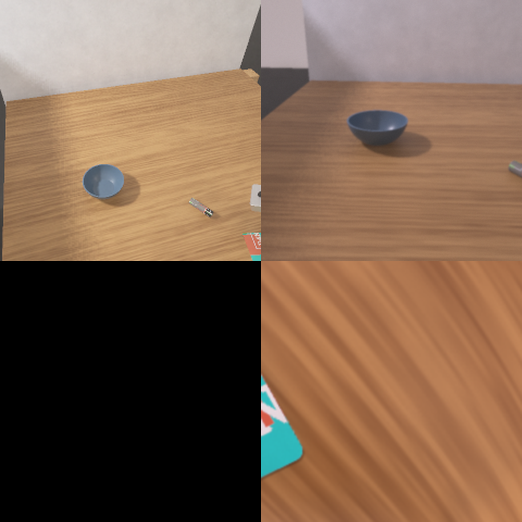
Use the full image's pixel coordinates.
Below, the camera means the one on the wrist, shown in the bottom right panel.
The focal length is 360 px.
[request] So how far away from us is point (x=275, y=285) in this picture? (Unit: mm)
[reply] It's about 93mm away.
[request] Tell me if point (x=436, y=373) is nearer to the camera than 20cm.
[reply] yes
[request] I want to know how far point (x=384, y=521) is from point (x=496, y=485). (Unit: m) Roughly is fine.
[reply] Close to 0.04m.
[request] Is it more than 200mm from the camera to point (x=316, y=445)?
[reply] no
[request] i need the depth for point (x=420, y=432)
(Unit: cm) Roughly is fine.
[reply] 11cm.
